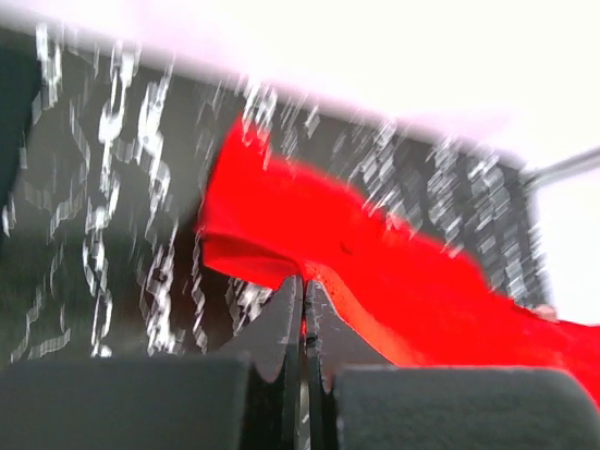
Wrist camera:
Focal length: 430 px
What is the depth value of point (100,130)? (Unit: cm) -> 44.3 centimetres
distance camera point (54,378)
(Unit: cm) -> 3.3 centimetres
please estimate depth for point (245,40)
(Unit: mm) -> 487 millimetres
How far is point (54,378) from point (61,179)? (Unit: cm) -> 43.7 centimetres
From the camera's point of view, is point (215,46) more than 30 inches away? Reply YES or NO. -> NO
